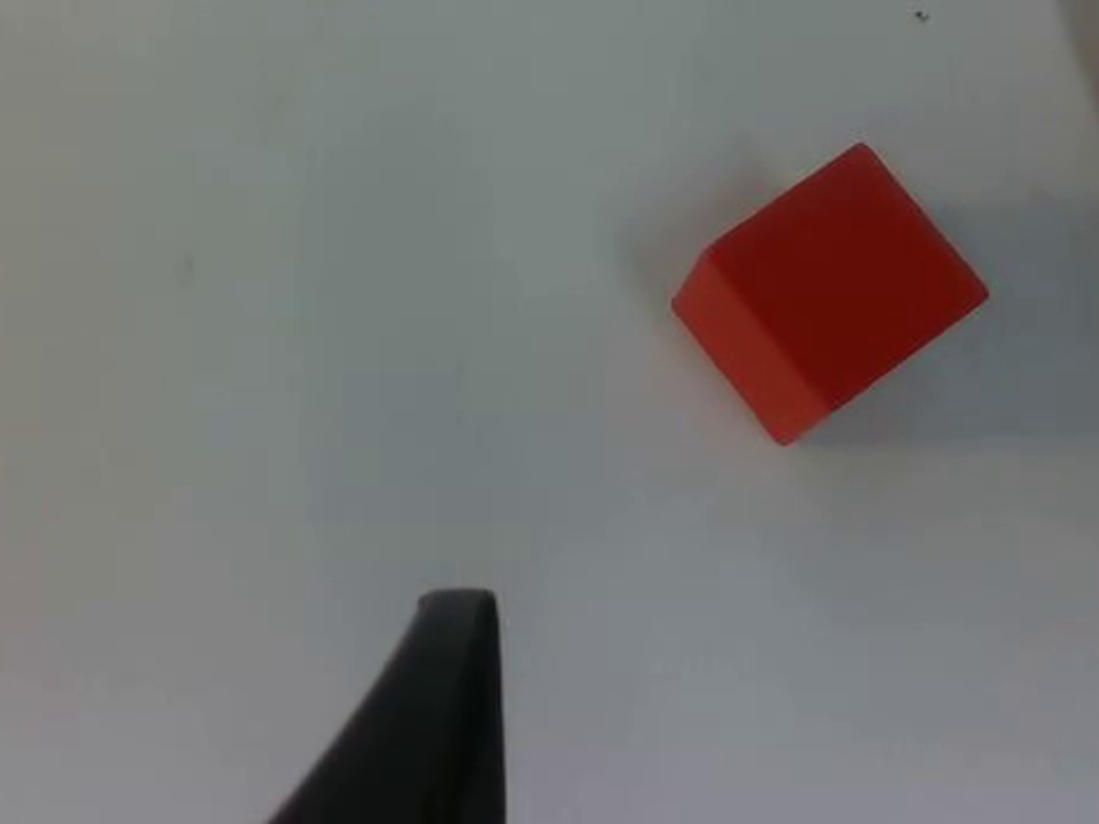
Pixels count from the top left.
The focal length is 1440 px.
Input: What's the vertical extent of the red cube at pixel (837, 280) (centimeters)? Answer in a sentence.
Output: Its top is 4.8 cm up.
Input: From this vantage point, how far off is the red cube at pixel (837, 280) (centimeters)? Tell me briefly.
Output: 33.4 cm.
